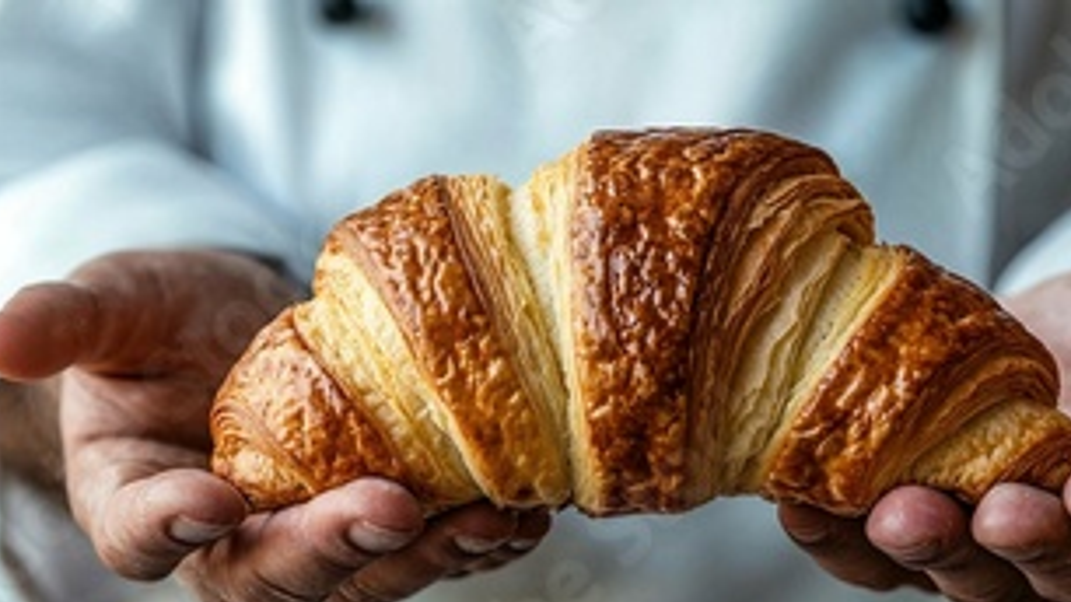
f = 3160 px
how much farther the surface at (631,36) is than the surface at (663,355) ... 16.8cm.
how much farther the surface at (985,117) is than the croissant at (638,348) ... 17.5cm.
distance the surface at (442,519) to the croissant at (638,348) ... 6.3cm.
